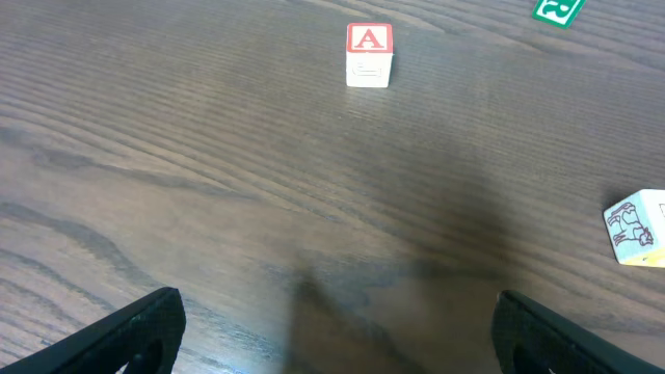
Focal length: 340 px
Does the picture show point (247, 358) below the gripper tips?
yes
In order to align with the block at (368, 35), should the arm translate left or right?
right
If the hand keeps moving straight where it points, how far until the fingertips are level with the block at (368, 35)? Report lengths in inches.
6.8
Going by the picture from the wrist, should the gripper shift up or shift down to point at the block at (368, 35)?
up
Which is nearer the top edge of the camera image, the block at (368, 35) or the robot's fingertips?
the block at (368, 35)
